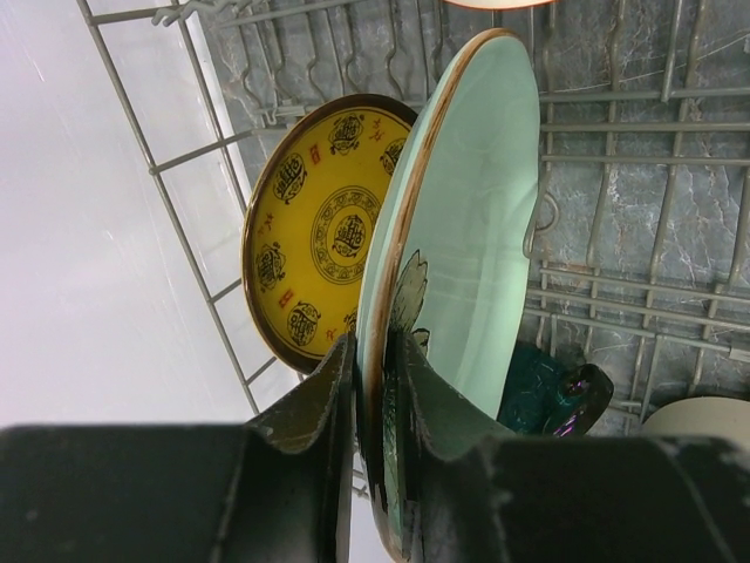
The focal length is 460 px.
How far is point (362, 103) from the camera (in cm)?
22.3
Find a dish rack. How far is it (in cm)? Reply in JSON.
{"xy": [639, 292], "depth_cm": 25.7}
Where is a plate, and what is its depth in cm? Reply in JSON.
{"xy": [321, 187], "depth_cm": 23.0}
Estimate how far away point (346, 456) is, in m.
0.09
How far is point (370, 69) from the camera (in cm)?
27.2
